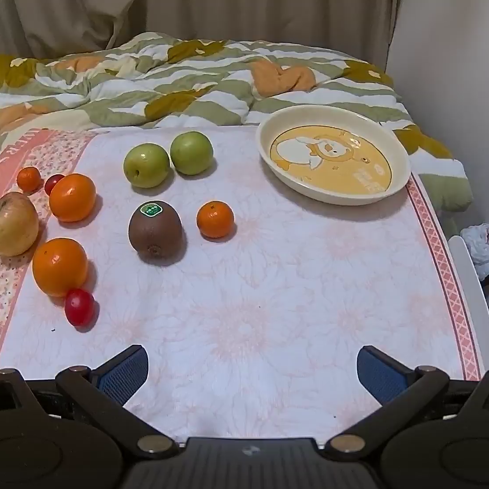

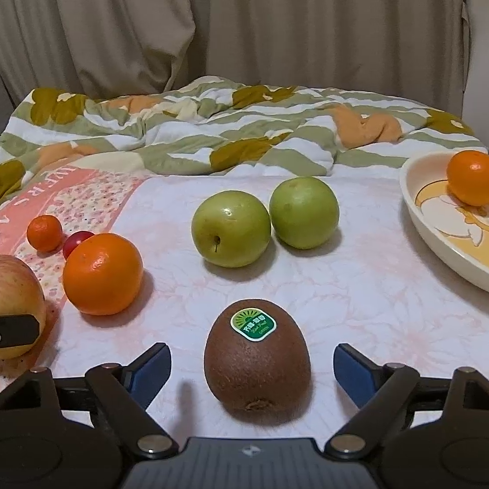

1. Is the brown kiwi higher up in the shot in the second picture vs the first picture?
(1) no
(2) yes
1
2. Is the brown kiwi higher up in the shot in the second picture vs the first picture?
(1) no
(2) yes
1
